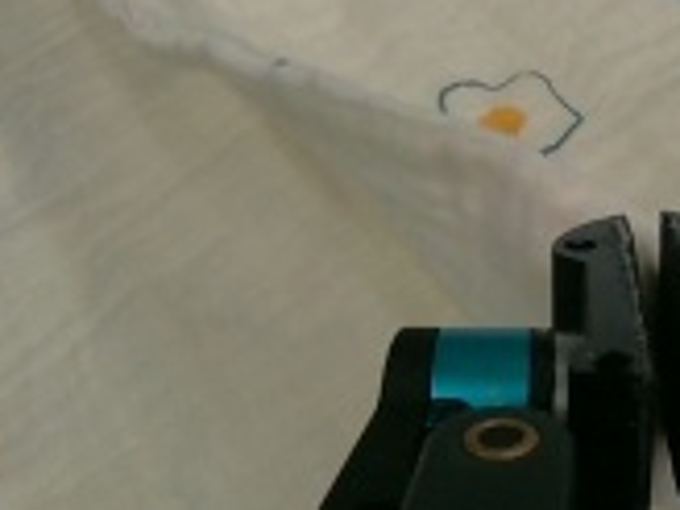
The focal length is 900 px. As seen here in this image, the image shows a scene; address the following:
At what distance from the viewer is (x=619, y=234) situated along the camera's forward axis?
10.3 centimetres

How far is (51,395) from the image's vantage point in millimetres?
198

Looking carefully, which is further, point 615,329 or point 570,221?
point 570,221

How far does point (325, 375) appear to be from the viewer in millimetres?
177

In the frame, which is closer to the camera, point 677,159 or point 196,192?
point 677,159

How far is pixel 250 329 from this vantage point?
0.189m

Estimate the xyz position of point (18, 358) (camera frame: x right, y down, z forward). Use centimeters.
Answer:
(-6.4, 2.2, 20.7)

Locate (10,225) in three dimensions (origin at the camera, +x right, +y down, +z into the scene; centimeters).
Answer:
(-7.3, -0.7, 23.0)

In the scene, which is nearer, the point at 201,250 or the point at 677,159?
the point at 677,159

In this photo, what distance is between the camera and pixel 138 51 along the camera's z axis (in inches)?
9.79

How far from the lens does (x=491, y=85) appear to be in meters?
0.175

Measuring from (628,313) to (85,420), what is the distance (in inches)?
5.32

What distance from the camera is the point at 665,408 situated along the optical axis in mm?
94

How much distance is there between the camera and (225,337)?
190 mm

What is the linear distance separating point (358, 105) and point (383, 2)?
0.041 m

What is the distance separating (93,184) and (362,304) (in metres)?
0.080

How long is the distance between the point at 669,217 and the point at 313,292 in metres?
0.096

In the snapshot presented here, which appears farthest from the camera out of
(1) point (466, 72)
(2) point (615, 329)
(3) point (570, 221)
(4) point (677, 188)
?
(1) point (466, 72)

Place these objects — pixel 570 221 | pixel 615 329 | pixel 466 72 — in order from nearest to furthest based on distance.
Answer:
pixel 615 329, pixel 570 221, pixel 466 72

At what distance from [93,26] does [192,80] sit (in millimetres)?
43

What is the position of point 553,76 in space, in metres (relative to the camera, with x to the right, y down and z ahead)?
(0.042, -0.035, 0.173)

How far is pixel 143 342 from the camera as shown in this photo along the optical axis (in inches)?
7.76
